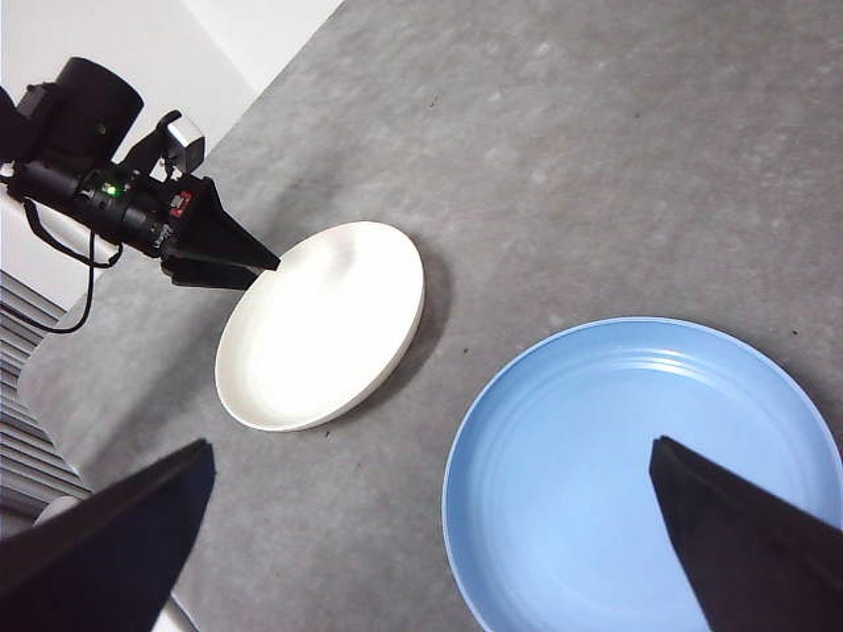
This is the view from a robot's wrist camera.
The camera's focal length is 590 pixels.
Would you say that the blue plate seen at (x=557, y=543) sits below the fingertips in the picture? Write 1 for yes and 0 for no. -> 1
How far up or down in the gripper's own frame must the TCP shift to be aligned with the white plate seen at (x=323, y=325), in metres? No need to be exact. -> 0.12 down
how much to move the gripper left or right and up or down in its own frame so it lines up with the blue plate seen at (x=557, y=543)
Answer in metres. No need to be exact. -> 0.07 to the right; 0.16 down
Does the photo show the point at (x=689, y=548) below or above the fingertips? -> below
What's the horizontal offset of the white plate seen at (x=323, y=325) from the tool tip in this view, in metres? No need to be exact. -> 0.09 to the left
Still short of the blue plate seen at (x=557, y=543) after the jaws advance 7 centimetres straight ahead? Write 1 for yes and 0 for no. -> 1
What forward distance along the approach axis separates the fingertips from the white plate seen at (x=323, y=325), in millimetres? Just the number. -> 365
